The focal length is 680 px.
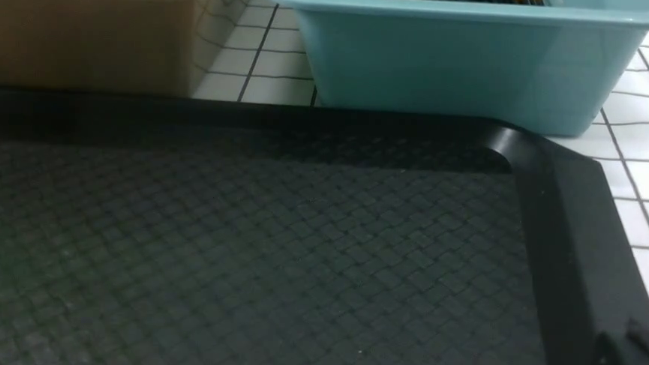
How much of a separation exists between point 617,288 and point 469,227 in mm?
90

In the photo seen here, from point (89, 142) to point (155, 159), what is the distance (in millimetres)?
44

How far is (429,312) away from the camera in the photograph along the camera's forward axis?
305 millimetres

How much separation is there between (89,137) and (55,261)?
0.362 feet

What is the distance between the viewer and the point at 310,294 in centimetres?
31.7

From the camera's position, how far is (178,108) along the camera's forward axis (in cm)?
43.8

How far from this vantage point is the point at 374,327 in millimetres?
299

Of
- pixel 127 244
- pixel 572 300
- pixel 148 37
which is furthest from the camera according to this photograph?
pixel 148 37

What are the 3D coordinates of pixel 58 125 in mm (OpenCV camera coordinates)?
(-161, -35, 440)

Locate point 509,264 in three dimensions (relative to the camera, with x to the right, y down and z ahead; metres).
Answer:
(0.092, 0.041, 0.331)

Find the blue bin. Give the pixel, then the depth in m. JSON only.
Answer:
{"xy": [456, 63], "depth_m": 0.397}

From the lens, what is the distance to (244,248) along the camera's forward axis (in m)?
0.345

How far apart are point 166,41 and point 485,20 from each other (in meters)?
0.189

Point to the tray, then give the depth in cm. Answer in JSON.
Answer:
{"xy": [569, 220], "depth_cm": 32.3}

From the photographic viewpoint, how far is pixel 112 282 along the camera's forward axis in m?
0.327

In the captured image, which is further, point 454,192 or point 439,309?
point 454,192

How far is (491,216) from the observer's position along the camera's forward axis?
1.190ft

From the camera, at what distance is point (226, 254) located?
0.342 m

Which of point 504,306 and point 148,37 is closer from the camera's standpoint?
point 504,306
